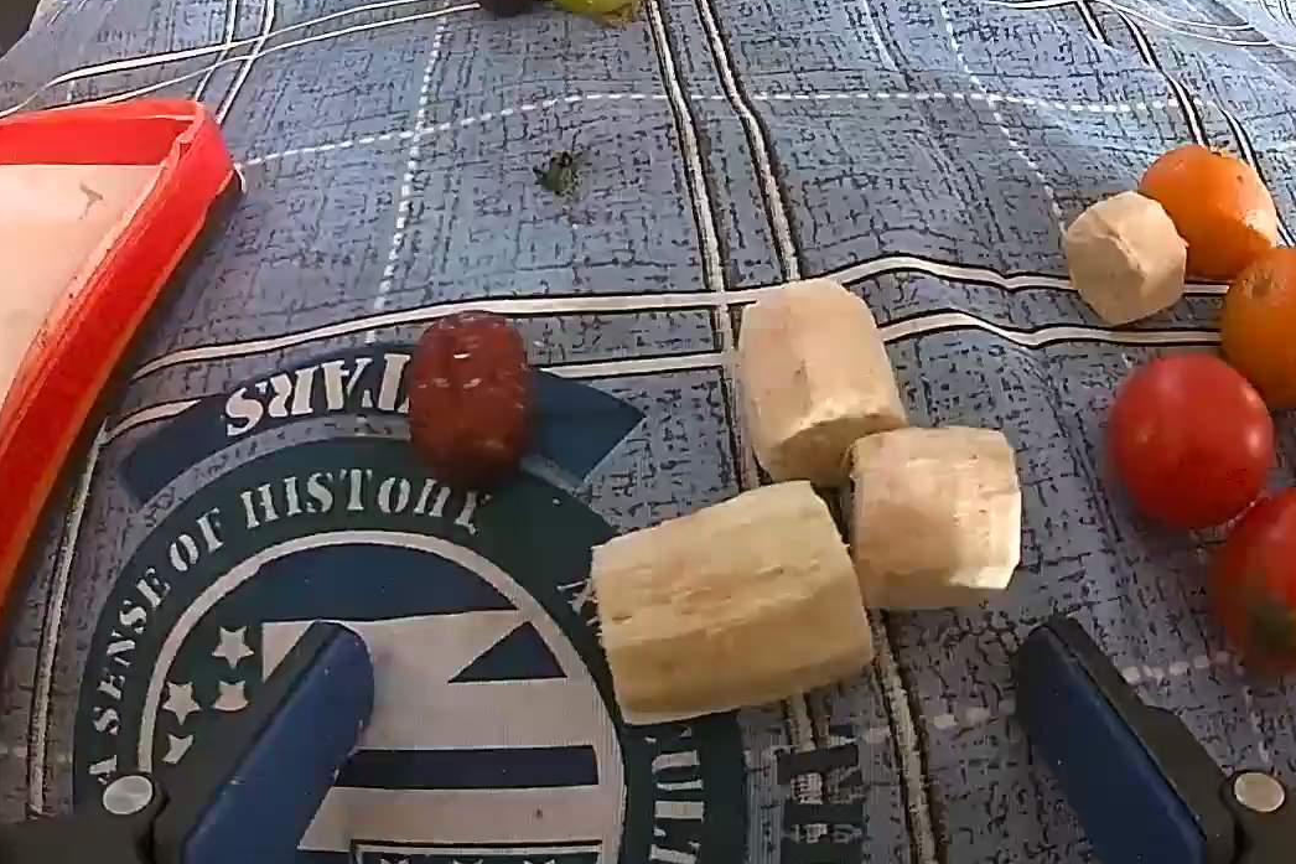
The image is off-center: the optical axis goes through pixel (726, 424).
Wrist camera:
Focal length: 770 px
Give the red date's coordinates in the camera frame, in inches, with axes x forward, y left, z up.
4.8, 1.5, 0.2
